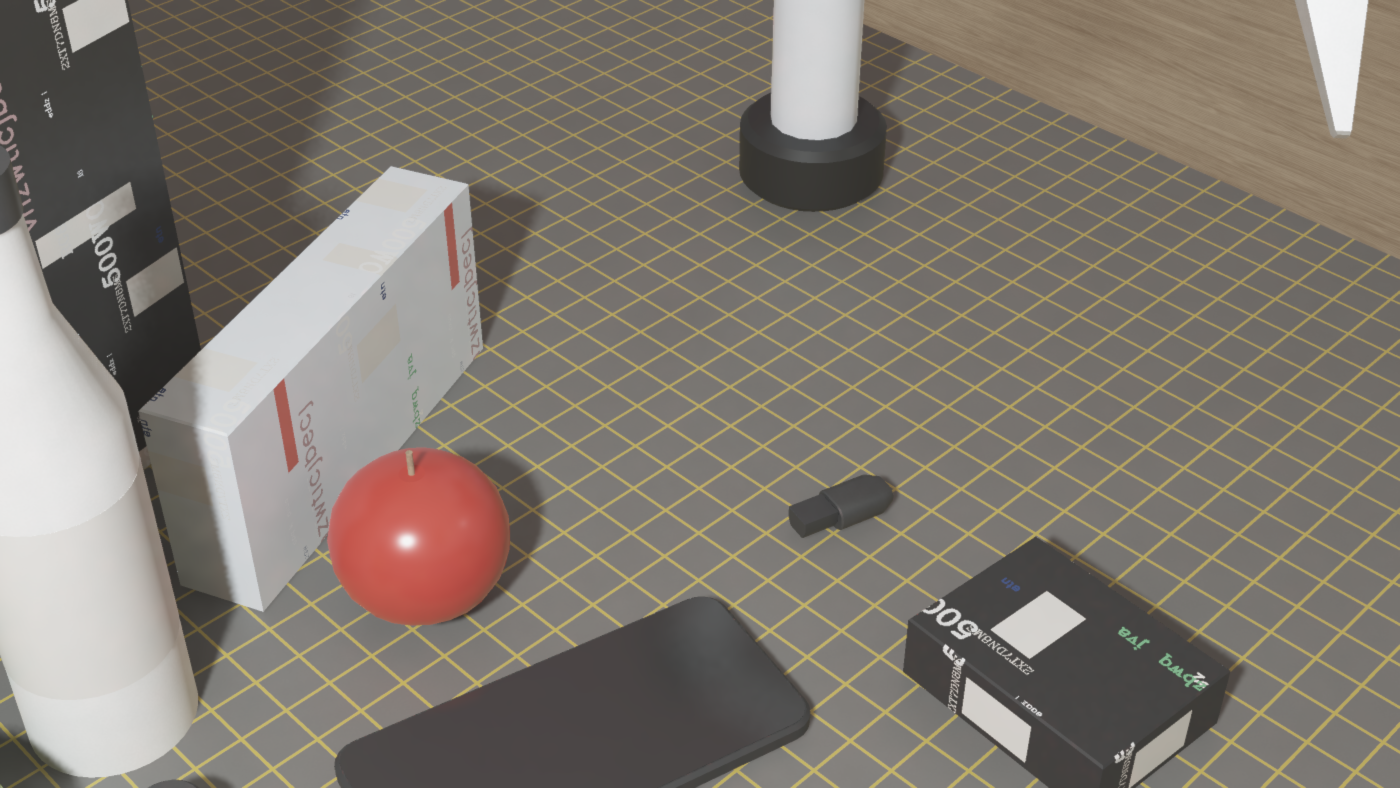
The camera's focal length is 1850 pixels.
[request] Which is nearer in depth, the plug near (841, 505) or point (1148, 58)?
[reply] Pretty sure it's the plug near (841, 505).
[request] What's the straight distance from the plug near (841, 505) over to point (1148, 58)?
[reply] Straight line: 240.9 centimetres.
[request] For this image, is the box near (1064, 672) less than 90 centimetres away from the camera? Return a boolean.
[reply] True
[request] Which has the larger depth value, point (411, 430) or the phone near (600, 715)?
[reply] Point (411, 430) is further away.
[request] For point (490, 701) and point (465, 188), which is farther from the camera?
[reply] The farther one is point (465, 188).
